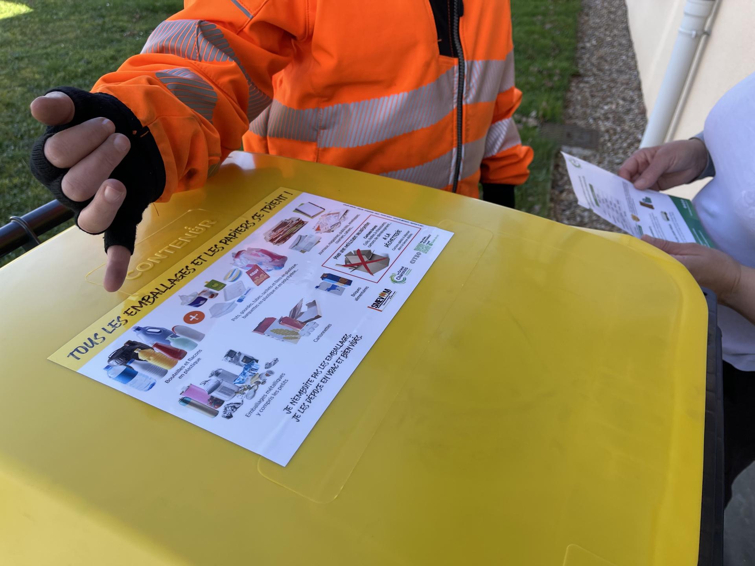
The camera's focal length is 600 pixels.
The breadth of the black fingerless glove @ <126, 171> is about 9.0 cm.
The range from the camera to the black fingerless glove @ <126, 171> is 46.8 cm.
